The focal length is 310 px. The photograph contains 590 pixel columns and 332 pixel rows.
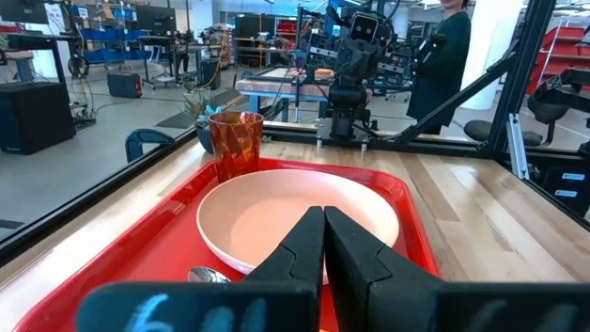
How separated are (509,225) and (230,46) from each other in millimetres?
5307

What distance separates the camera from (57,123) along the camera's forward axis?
9.749 feet

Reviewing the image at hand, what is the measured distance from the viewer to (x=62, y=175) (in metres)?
2.413

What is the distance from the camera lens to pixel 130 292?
0.034 m

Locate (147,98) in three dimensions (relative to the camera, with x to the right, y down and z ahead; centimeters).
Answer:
(-240.7, -110.1, 495.7)

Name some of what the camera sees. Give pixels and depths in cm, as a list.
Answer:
- plate (263, 216): 42.8 cm
- cup (236, 142): 49.3 cm

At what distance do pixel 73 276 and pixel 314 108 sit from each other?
168.2 cm

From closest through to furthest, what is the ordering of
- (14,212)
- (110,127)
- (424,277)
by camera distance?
(424,277) → (14,212) → (110,127)

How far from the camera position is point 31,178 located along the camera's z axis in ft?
7.663

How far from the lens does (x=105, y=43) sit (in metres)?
4.761

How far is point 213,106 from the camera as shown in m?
0.632

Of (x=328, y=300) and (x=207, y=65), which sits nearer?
(x=328, y=300)

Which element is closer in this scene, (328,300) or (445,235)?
(328,300)

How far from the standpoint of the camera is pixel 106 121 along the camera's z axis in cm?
372.8

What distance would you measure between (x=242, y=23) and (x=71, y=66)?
2495 mm

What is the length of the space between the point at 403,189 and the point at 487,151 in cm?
36.1

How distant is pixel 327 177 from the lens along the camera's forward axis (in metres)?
0.484

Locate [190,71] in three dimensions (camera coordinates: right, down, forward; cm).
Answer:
(-189.8, -172.2, 552.9)
